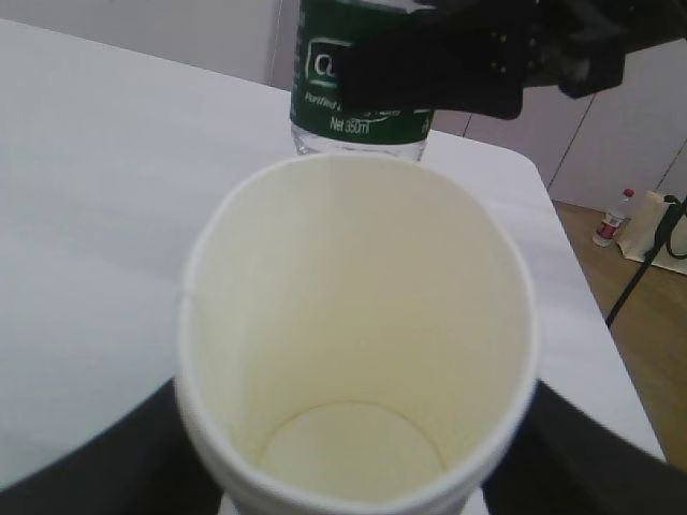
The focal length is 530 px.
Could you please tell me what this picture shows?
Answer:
The picture shows a white cup held in front of the camera, with a black gripper holding a green-labelled bottle just beyond it over a white surface.
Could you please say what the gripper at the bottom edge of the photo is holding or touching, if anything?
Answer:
It is holding a white cup.
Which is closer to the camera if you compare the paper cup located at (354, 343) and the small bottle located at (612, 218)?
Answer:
The paper cup is the nearer one.
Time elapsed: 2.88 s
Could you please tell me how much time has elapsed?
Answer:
The elapsed time is 2.88 s.
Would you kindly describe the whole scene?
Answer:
A white cup fills the lower middle of the view, between dark gripper fingers, and beyond it a second black gripper holds a clear bottle with a green label. A white tabletop lies behind them. At the right, a bottle with a red cap and a beige bag-like object rest on a brown floor near a pale wall.
